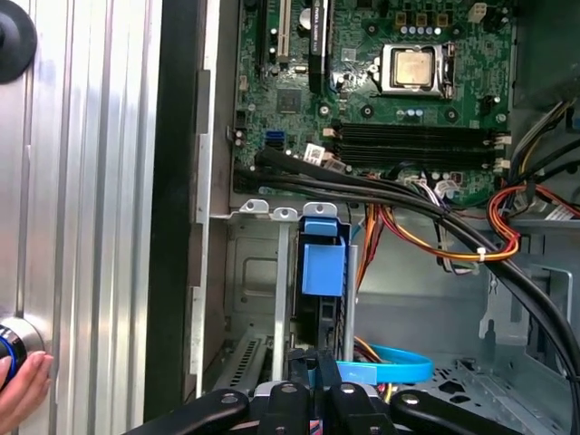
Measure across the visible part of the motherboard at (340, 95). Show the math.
True size ~ 24.6 cm
Edge pixels: (236, 91), (508, 102)
Size in the image = sqrt((508 - 236)**2 + (102 - 91)**2) = 272 px
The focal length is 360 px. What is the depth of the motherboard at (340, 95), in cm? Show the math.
Distance from the camera = focal length * true size / size in the image = 360 * 24.6 / 272 = 32.6 cm
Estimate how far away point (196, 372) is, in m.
0.180
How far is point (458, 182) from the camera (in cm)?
31.4
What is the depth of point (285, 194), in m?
0.331
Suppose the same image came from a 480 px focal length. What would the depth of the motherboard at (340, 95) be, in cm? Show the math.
Distance from the camera = focal length * true size / size in the image = 480 * 24.6 / 272 = 43.4 cm
